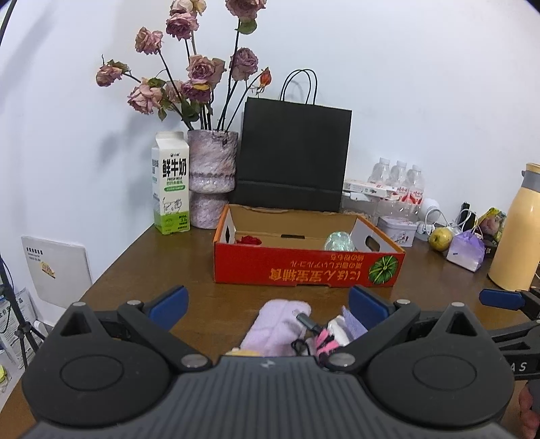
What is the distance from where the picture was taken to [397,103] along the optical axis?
2.066 ft

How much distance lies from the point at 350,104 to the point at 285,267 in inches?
20.52

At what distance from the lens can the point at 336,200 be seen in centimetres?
60.0

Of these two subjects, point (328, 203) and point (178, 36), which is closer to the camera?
point (178, 36)

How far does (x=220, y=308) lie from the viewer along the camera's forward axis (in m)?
0.333

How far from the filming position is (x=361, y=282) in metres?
0.411

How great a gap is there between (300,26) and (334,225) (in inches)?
22.66

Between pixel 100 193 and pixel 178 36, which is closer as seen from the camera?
pixel 178 36

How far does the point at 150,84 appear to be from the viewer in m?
0.402

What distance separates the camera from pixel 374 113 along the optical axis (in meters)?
0.642

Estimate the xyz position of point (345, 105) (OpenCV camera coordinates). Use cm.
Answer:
(21.7, -33.8, 63.5)

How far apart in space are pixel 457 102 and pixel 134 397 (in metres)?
1.013

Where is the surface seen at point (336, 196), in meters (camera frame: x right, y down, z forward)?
(0.167, -0.071, 0.596)

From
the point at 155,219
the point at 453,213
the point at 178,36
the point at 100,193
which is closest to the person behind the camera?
the point at 178,36

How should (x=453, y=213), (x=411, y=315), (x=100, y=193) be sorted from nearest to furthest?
(x=411, y=315), (x=100, y=193), (x=453, y=213)

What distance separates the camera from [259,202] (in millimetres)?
598

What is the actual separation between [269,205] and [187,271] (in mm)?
265

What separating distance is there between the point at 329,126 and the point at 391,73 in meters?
0.332

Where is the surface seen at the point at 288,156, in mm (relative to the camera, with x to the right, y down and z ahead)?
(45, -159, 571)

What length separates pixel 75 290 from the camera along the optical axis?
0.782 meters

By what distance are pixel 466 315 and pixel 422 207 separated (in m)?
0.748

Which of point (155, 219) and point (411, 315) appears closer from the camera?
point (411, 315)

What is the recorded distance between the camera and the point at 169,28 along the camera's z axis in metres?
0.329
